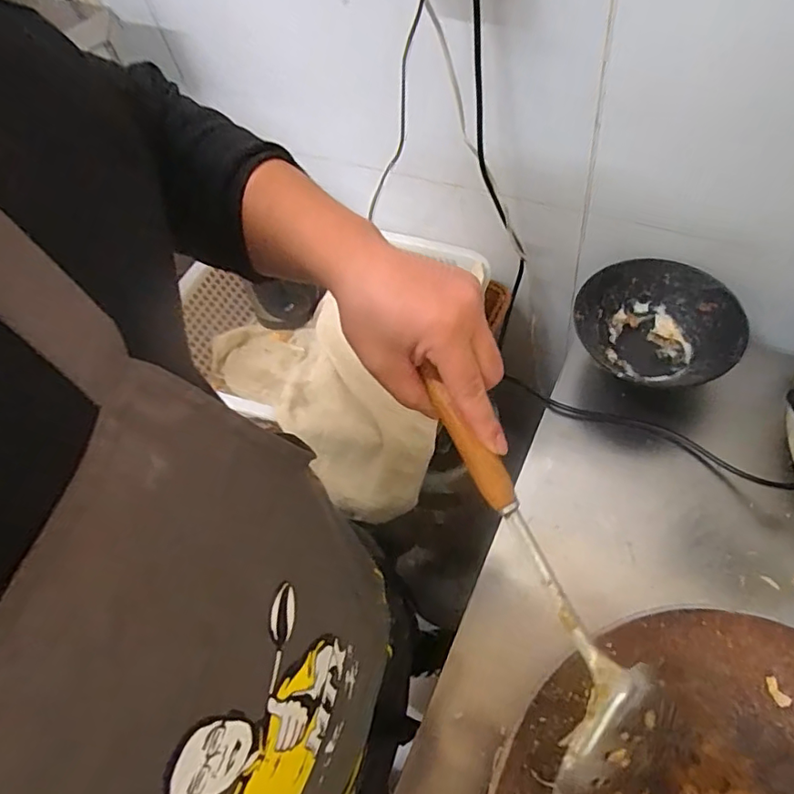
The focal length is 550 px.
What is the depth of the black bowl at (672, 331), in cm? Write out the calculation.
Endpoints: (573, 323), (748, 323)
True span ≈ 21.7 cm
Apparent span = 748 - 573 = 175 px
Distance from the camera = focal length × true span / apparent span = 550 × 21.7 / 175 = 68.2 cm
